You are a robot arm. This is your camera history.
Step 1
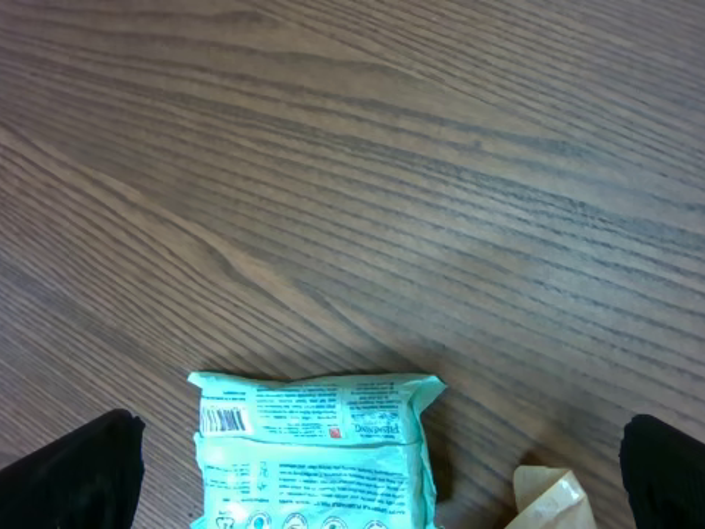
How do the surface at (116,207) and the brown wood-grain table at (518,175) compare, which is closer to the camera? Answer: brown wood-grain table at (518,175)
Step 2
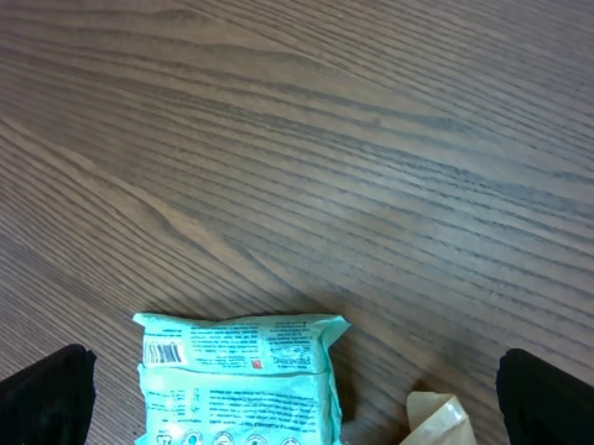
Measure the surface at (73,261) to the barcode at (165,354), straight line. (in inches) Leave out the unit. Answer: 3.8
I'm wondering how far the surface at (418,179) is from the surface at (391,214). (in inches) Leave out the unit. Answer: 1.0
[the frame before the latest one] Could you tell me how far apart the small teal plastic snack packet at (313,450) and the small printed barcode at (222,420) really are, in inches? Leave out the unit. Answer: 1.9
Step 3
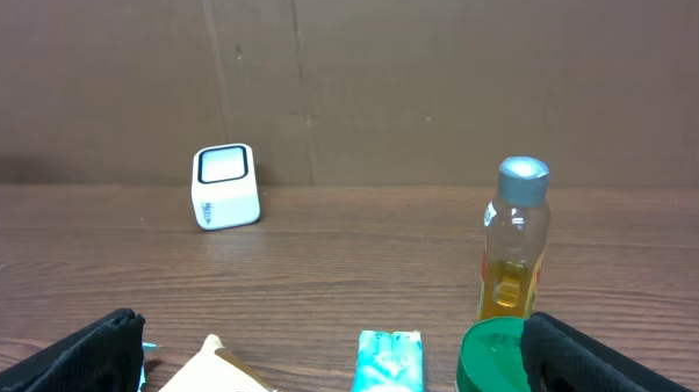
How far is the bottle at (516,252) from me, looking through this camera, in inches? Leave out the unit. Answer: 10.6
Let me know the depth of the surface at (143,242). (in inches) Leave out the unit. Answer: 20.3
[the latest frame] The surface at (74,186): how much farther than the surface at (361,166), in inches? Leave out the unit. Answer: 4.1
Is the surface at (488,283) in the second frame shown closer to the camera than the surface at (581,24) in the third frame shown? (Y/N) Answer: Y
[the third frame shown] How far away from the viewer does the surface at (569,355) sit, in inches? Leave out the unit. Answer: 3.1
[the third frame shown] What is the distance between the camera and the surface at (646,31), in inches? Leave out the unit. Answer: 19.2
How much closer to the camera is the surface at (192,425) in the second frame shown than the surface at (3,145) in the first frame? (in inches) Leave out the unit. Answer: 3.4
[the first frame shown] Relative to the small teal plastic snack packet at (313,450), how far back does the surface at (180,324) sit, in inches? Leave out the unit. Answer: 2.0
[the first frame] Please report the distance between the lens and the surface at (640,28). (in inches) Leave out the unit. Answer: 8.3
